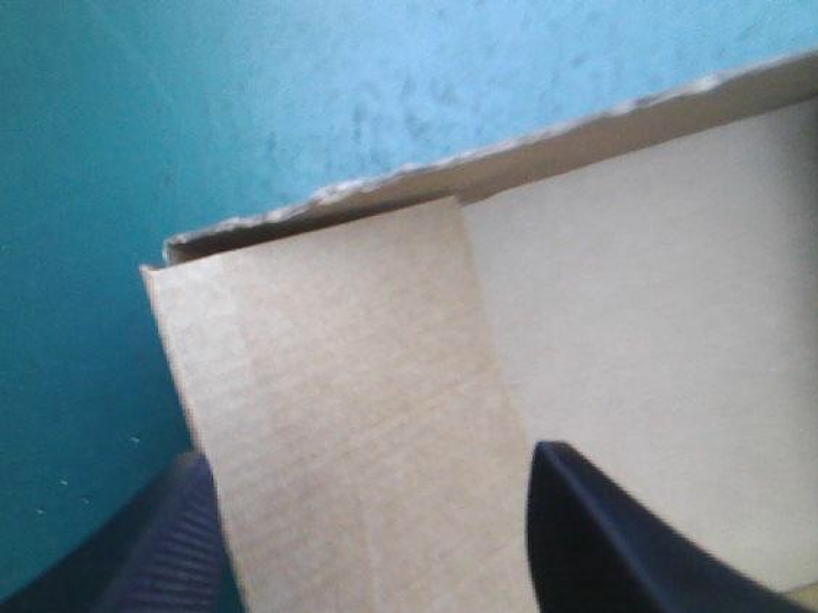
Operator: If the hand keeps moving straight where it points, how far until the fingertips are level with the box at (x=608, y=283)?
Robot: 0.15 metres
Operator: Lateral offset direction of the box relative to the TCP: left or right?
Robot: right
